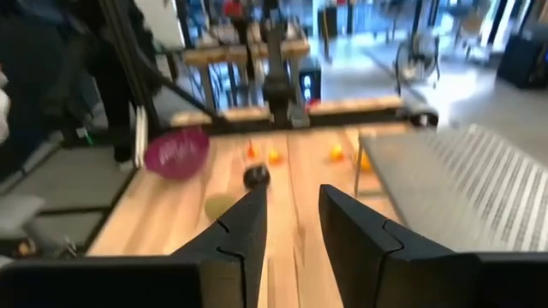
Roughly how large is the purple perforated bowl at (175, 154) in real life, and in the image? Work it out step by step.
Physical size ≈ 14.0 cm
Edges: (145, 164), (208, 149)
Apparent size = √((208 - 145)² + (164 - 149)²) = 65 px
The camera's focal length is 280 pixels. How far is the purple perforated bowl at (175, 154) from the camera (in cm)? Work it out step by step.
Depth = focal length · physical size / apparent size = 280 · 14.0 / 65 = 60.3 cm
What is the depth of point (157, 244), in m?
0.493
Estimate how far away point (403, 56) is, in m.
3.132
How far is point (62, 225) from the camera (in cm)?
165.3
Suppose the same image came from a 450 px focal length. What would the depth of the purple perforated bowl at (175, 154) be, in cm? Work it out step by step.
Depth = focal length · physical size / apparent size = 450 · 14.0 / 65 = 96.9 cm
